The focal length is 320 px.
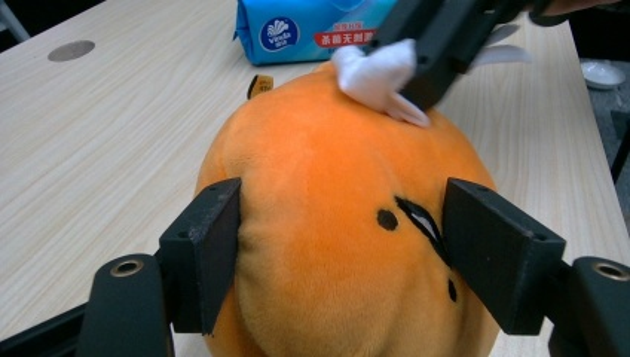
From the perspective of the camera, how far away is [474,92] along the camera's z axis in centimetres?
26.8

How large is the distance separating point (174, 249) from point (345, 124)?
0.054 meters

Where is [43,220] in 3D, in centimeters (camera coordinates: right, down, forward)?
(-17.6, 2.7, 20.8)

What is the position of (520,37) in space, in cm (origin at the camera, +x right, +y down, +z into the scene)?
(20.9, -14.3, 32.5)

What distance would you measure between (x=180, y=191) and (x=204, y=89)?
4.71 inches

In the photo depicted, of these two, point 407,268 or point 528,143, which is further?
point 528,143

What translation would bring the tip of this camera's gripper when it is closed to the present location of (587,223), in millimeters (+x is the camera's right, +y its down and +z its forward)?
(145, 18, 68)

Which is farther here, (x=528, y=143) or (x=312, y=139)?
(x=528, y=143)

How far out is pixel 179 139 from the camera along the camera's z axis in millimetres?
253

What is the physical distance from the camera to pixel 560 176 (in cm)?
20.6

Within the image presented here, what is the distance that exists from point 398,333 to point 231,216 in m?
0.046

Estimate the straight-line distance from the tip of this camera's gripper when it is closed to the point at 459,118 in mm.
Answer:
177

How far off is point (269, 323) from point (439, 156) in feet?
0.225

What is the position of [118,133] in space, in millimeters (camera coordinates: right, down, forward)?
(-161, -37, 262)

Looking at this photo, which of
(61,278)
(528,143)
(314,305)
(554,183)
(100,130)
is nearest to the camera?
(314,305)

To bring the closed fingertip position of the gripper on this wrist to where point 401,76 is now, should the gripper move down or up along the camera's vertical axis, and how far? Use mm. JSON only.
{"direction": "up", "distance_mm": 39}

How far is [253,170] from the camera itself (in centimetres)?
8.6

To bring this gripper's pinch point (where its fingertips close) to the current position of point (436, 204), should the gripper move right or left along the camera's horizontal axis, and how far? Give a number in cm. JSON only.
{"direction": "right", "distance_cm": 2.5}

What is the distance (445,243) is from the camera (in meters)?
0.089

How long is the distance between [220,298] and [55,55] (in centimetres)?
43.3

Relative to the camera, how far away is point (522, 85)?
27.2cm

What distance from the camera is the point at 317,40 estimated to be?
0.293m

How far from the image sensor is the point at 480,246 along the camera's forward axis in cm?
7.6

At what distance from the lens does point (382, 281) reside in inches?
2.78

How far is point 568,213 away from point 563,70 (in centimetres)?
16.7

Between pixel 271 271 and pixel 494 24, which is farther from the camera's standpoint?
pixel 494 24

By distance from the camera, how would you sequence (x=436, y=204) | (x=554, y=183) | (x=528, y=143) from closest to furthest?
(x=436, y=204)
(x=554, y=183)
(x=528, y=143)
